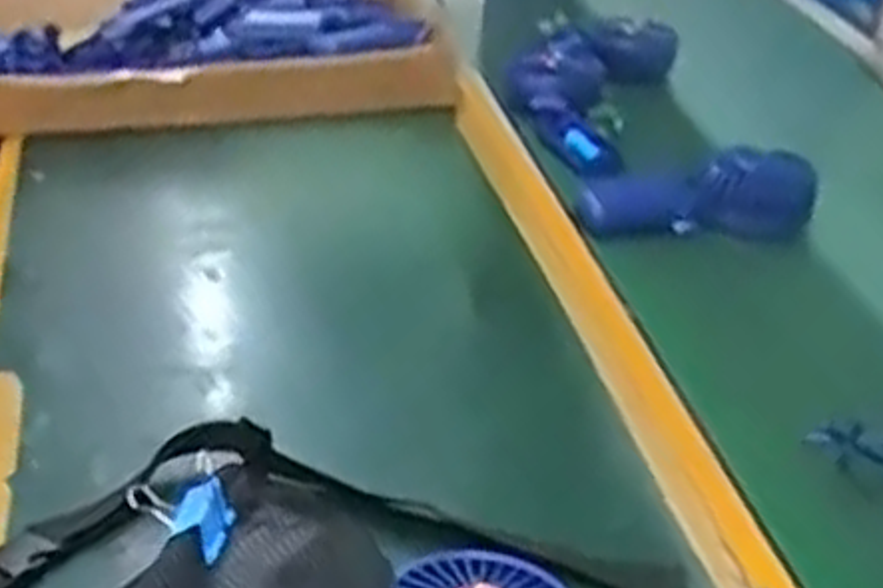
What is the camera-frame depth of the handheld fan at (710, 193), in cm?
103.9
